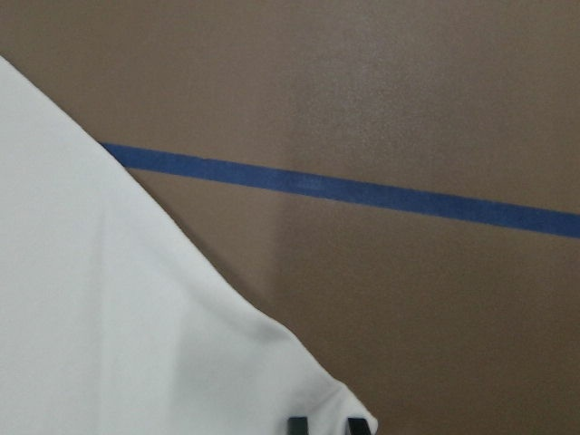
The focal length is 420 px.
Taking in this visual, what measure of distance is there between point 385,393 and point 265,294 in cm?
5.9

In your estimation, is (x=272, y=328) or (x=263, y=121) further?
(x=263, y=121)

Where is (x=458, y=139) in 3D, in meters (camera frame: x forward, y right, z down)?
(0.181, 0.072, -0.033)

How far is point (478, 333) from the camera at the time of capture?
16.1 cm

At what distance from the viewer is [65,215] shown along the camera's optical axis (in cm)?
18.4

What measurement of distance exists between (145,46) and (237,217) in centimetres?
9.9

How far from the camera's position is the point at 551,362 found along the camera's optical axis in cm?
15.7

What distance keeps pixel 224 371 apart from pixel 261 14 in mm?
164

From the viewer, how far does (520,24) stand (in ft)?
0.628

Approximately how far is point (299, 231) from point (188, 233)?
1.86 inches

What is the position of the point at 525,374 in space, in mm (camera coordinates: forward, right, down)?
(156, 88, 59)

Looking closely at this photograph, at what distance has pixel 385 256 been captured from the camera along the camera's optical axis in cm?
17.1

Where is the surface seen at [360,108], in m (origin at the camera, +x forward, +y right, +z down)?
(0.187, 0.031, -0.048)

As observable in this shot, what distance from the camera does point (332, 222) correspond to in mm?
176

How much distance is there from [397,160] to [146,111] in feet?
0.382

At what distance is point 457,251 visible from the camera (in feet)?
0.555

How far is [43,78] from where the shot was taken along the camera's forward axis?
0.666ft

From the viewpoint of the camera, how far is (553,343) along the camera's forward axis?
0.519 ft

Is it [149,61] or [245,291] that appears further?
[149,61]

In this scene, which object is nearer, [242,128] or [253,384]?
[253,384]

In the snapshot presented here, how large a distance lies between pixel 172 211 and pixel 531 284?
0.491 ft
